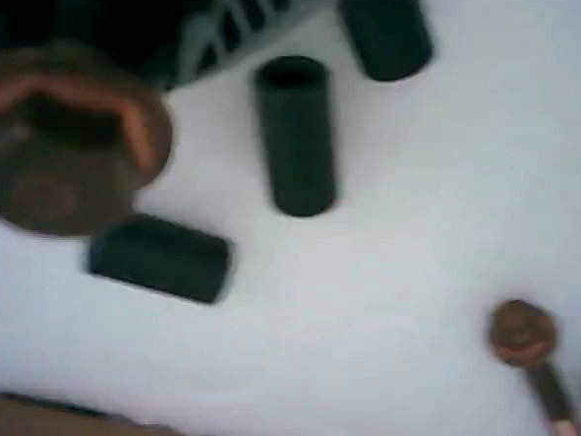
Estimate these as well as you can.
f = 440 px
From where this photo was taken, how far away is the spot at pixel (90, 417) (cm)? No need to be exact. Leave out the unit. 20
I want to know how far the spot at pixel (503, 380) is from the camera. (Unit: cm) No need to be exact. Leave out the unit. 21
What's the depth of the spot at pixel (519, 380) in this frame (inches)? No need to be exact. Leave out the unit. 8
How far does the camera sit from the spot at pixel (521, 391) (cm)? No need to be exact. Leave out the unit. 20
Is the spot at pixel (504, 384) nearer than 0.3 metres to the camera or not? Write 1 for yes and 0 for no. 1
